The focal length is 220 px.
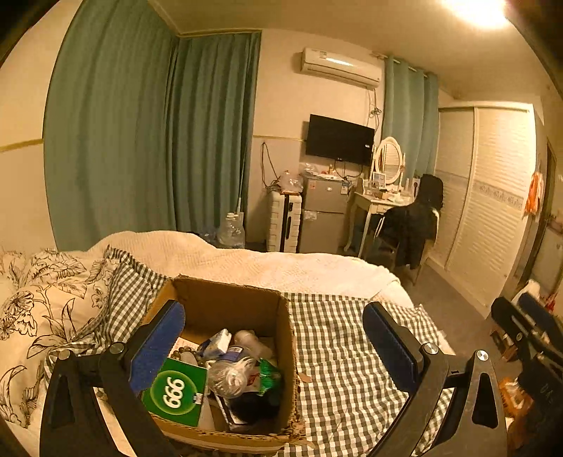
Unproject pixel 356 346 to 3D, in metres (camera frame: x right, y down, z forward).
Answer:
(0.194, 0.244, 0.435)

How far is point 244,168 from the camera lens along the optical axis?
214.2 cm

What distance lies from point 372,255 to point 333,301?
1929mm

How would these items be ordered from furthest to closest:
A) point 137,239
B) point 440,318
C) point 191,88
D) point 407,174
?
point 407,174 → point 191,88 → point 440,318 → point 137,239

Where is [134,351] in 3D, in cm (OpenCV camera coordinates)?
(-5.3, 4.3, 6.3)

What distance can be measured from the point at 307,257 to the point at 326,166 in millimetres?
1650

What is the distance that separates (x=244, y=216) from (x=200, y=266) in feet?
5.637

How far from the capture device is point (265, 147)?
6.751ft

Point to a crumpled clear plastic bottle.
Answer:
[232, 374]

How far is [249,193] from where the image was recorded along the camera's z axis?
7.360ft

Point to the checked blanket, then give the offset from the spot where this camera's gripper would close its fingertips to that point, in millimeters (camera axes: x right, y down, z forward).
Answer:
(352, 351), offset (178, 214, 288)

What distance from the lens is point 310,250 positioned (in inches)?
83.54

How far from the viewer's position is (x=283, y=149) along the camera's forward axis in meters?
2.066

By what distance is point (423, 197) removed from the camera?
206.9cm

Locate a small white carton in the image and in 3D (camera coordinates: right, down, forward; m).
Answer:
[218,343], at (-0.088, 0.166, 0.317)

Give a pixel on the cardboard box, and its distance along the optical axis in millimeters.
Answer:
[243, 309], 408 millimeters

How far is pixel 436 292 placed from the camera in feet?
5.462

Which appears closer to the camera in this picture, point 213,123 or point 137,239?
point 137,239

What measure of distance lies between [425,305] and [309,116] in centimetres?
212.2

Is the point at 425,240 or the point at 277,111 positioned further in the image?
the point at 277,111

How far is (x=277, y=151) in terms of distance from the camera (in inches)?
81.59
